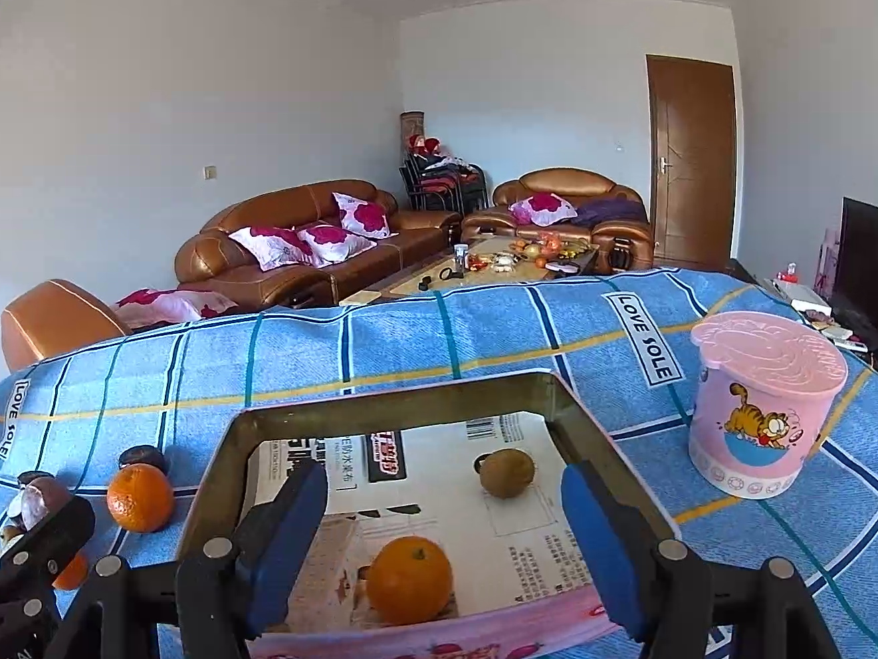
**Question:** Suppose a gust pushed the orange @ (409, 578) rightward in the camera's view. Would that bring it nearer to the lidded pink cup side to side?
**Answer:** yes

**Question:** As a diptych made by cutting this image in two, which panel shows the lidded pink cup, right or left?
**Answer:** right

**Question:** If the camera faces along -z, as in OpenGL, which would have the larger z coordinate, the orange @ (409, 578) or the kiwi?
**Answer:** the orange

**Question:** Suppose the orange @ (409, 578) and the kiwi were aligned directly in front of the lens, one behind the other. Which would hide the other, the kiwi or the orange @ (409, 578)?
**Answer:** the orange

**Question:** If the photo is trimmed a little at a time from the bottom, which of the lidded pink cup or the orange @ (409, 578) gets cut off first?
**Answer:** the orange

